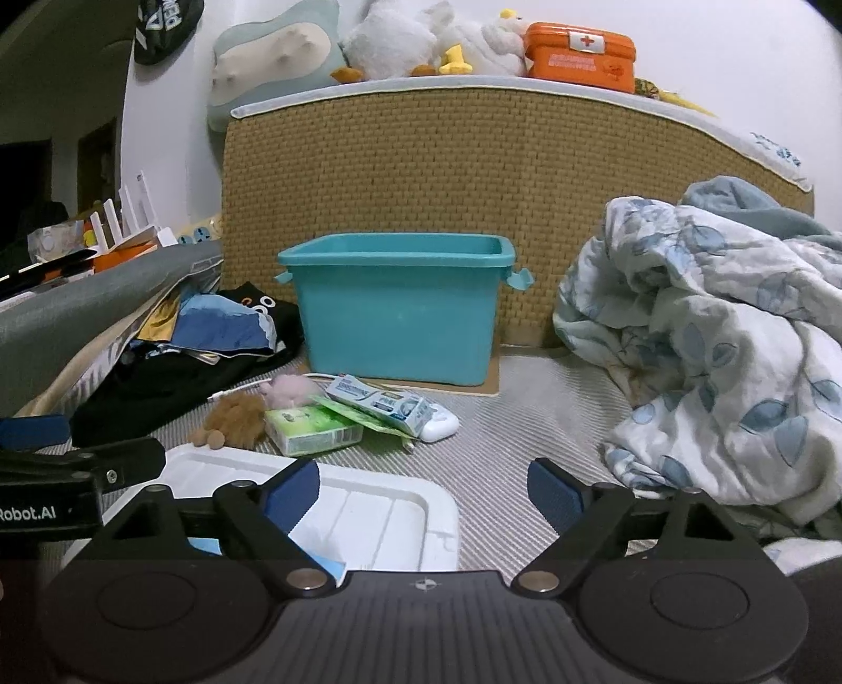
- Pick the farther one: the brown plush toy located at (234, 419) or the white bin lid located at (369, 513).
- the brown plush toy
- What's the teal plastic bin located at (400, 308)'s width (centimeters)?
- It measures about 22.3 centimeters.
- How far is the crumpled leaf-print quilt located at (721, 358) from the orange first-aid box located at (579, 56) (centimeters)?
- Around 57.6 centimeters.
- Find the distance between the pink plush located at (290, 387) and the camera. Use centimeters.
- The pink plush located at (290, 387) sits about 36.8 centimeters away.
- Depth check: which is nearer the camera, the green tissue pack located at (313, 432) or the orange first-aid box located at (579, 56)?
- The closer one is the green tissue pack.
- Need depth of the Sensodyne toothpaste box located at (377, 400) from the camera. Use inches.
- Roughly 14.1 inches from the viewpoint.
